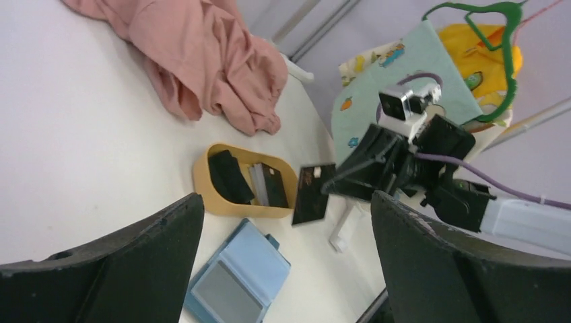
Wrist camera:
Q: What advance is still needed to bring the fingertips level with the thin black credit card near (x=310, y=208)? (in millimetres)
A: 109 mm forward.
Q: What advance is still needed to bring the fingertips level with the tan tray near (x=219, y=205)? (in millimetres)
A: 118 mm forward.
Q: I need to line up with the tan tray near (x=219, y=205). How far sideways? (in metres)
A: Estimate: 0.090 m left.
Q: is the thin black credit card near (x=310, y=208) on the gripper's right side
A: yes
